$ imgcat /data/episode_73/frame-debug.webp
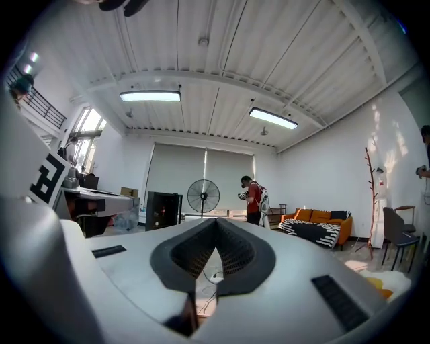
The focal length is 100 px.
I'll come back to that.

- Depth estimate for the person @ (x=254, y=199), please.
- 1.67m
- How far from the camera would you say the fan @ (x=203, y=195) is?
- 2.36m
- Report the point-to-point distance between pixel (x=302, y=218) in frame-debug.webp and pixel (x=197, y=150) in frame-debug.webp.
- 3.64m
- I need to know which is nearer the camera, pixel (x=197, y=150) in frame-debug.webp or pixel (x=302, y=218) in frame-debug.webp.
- pixel (x=302, y=218) in frame-debug.webp
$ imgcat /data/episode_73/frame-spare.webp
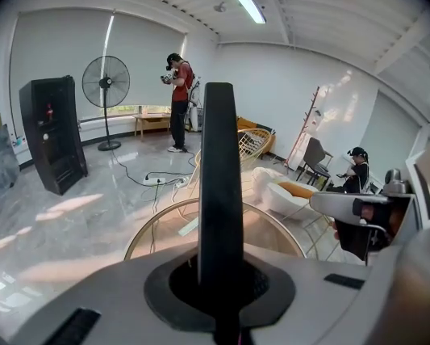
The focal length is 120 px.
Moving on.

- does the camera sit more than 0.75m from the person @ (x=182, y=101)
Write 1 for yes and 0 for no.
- 1
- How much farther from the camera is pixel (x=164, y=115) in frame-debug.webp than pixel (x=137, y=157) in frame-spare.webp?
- 0.71m
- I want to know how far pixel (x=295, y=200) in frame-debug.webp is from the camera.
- 2.53m
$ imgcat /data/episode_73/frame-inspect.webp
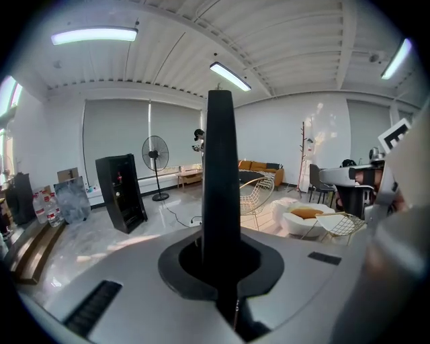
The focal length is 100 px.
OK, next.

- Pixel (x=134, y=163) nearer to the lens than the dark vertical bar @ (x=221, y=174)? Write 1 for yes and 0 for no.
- 0
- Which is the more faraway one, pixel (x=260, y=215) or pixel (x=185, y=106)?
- pixel (x=185, y=106)
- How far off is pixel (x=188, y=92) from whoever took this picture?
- 2.55m
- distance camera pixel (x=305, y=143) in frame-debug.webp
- 2.42m
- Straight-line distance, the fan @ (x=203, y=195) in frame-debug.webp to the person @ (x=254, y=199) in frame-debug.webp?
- 1.19m
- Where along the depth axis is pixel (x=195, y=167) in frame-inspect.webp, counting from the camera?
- 3.47m
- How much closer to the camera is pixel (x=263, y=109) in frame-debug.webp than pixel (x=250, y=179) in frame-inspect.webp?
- 0.92m
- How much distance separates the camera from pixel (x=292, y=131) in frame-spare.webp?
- 2.39m
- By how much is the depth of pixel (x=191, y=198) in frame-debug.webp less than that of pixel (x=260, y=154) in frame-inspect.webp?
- 0.74m
